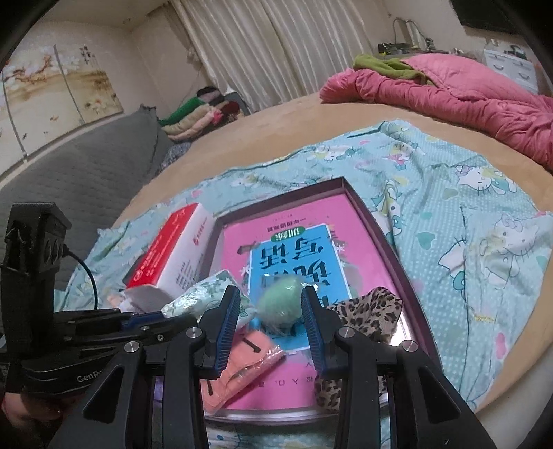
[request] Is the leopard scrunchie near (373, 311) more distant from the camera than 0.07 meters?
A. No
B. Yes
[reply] B
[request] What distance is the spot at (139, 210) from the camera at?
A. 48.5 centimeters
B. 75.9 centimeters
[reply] B
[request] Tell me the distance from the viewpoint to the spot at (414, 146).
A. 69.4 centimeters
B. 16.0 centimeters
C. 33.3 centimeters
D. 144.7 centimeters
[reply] C
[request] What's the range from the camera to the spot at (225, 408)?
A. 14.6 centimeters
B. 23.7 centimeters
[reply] A
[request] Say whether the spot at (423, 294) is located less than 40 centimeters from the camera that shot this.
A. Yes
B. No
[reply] A
